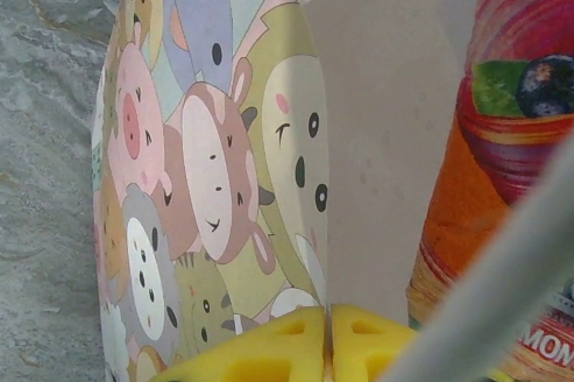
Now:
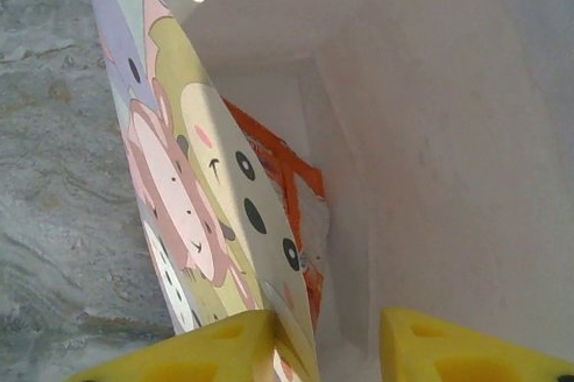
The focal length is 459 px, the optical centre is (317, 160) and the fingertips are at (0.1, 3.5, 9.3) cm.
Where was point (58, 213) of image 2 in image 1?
out of view
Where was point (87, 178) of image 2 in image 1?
out of view
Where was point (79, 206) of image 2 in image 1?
out of view
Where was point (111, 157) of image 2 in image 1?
[4, 211]
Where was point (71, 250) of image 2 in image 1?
out of view
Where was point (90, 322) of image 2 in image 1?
out of view
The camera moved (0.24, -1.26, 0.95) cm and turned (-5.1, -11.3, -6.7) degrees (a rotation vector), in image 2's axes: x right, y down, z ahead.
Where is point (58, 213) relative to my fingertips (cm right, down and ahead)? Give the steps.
In image 1: out of view, so can't triangulate
Depth: about 29.6 cm
Right of the camera: about -16.9 cm
Down from the camera: about 3.5 cm
From the fingertips = (right, down, depth) - fingertips = (-16.9, 3.5, 29.6) - (0.1, 3.5, 9.3) = (-17.0, 0.0, 20.3) cm
Between the fingers? no
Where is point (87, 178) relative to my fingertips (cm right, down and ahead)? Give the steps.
In image 1: out of view, so can't triangulate
Depth: about 30.5 cm
Right of the camera = (x - centre x) * depth / focal length = (87 - 317) * 30.5 / 459 = -15.3 cm
Down from the camera = (y - centre y) * depth / focal length = (178 - 160) * 30.5 / 459 = 1.2 cm
From the fingertips = (right, down, depth) - fingertips = (-15.3, 1.2, 30.5) - (0.1, 3.5, 9.3) = (-15.4, -2.3, 21.2) cm
Between the fingers? no
